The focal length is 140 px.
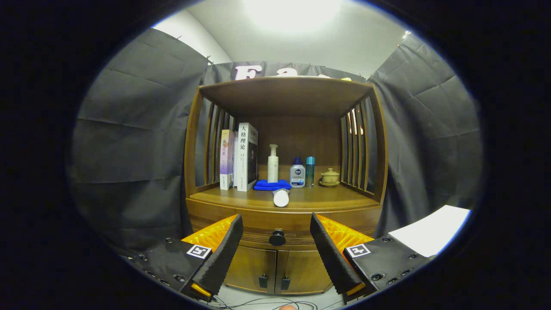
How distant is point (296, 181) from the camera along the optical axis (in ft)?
1.784

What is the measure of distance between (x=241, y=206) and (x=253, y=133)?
0.329m

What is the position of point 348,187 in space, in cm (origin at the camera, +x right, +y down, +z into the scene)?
(28.5, 12.8, 52.0)

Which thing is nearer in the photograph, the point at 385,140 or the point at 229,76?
the point at 385,140

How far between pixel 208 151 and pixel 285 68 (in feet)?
4.416

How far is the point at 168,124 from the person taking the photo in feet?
2.296

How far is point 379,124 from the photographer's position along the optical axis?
29.7 centimetres

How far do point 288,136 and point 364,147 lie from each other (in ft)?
1.203

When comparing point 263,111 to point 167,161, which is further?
point 167,161

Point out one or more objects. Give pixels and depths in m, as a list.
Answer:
- drawer [277,234]: 0.272 m

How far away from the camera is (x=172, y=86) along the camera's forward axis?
26.86 inches

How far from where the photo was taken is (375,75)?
1097 mm

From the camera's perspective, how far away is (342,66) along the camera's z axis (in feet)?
4.729

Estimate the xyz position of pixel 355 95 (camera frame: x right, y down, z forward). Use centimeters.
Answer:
(25.8, -25.3, 37.5)

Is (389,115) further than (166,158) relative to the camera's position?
Yes

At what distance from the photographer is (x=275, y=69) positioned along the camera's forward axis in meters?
1.183

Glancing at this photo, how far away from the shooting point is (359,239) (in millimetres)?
81

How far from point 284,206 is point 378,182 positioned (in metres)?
0.263
